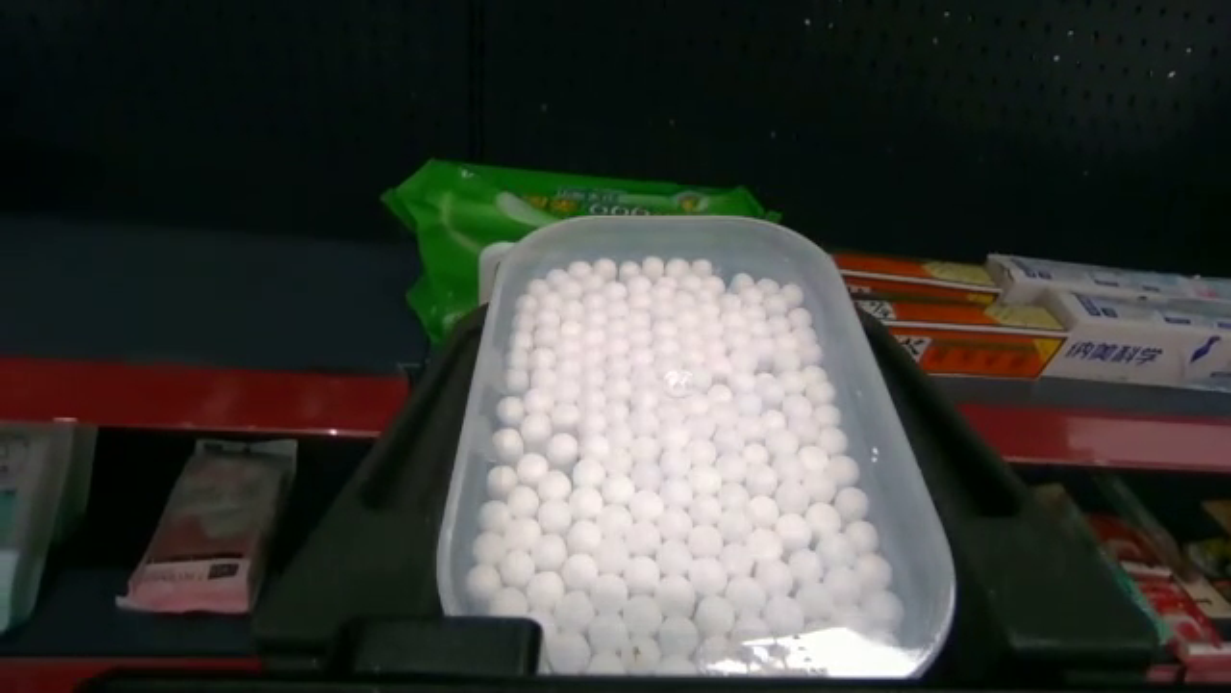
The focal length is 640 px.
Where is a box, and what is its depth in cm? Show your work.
Pixel: (964, 337)
Edges: (957, 373), (960, 304)
Apparent span = √((960 - 957)² + (373 - 304)²) = 69 px
Physical span ≈ 4.8 cm
Depth = focal length × physical span / apparent span = 640 × 4.8 / 69 = 44.5 cm
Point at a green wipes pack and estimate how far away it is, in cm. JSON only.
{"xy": [468, 205], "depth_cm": 34.0}
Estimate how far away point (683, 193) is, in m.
0.385
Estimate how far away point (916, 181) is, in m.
0.655
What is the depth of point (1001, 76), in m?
0.593
